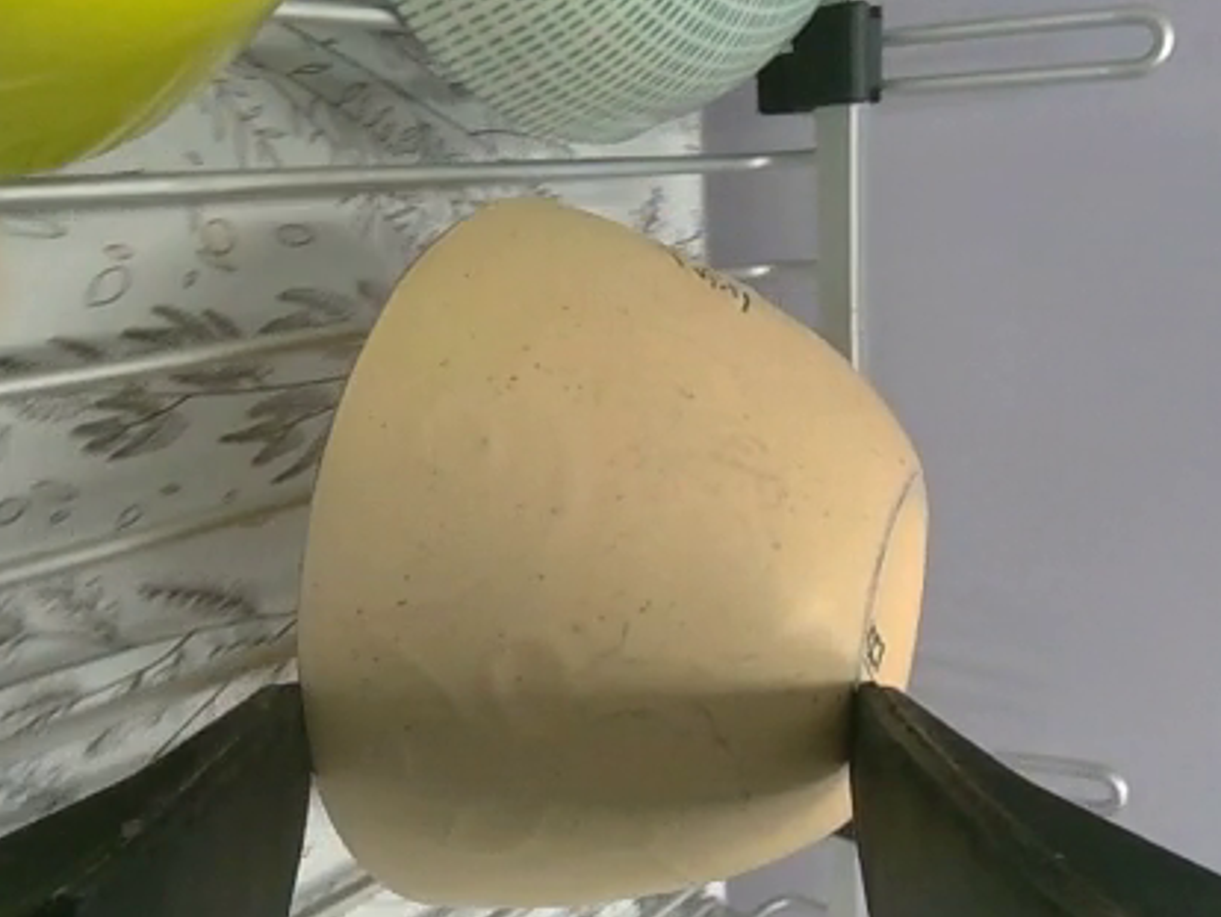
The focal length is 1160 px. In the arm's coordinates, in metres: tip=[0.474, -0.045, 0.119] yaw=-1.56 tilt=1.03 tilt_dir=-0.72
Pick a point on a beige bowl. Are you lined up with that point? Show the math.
Beige bowl: pixel (614, 549)
Where the gripper would land if lowered vertically: (583, 713)
Gap right in the picture: about -0.006 m, ignoring height (the point only appears right of the landing spot because of the viewpoint)
Gap up in the picture: about 0.023 m
Picture right, in the arm's axes = (cos(yaw), sin(yaw)) = (cos(-1.56), sin(-1.56)) = (0.011, -1.000)
Picture up, in the arm's axes = (-sin(yaw), cos(yaw)) = (1.000, 0.011)
Move = gap right * picture right + gap up * picture up = -0.006 * (0.011, -1.000) + 0.023 * (1.000, 0.011) = (0.023, 0.006) m
Target = tip + move = (0.474, -0.045) + (0.023, 0.006) = (0.497, -0.039) m
Length of the move = sqrt(0.023^2 + 0.006^2) = 0.024 m
Lined up (within 0.02 m)? 0.024 >= 0.02, so no
